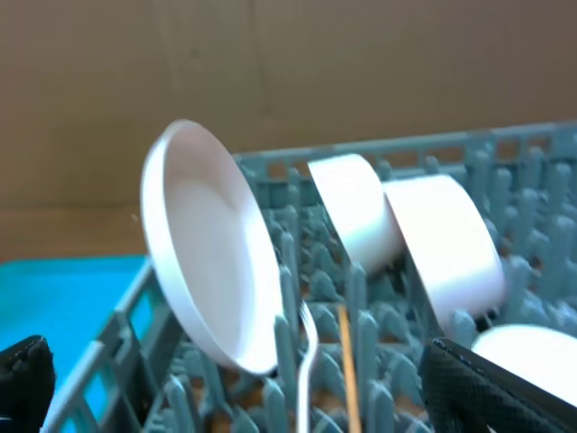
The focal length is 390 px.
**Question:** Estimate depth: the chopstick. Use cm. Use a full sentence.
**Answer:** From the viewpoint of this photo, the chopstick is 25.9 cm away.

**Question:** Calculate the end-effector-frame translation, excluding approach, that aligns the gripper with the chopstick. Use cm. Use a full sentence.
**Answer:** Centering the claw on the chopstick means moving it 7.7 cm right and 15.5 cm down.

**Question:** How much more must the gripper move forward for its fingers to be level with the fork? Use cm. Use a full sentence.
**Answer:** Measured along the approach axis, the fingertips are short of the fork by 12.8 cm.

